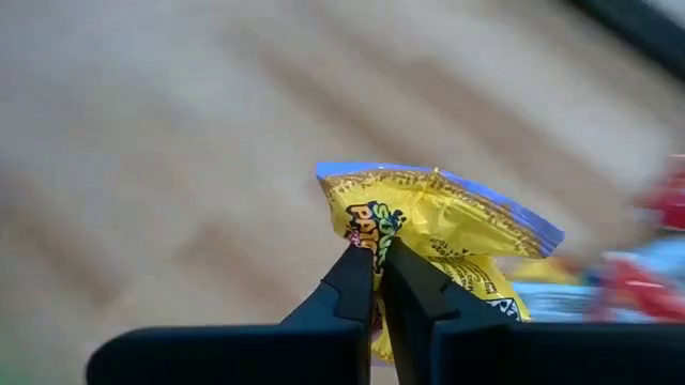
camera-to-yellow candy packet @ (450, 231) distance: 114 mm
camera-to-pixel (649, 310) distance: 195 mm
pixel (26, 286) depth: 262 mm
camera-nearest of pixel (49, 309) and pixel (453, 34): pixel (453, 34)
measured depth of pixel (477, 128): 221 mm
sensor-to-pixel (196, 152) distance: 244 mm
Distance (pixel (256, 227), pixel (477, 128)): 161 mm
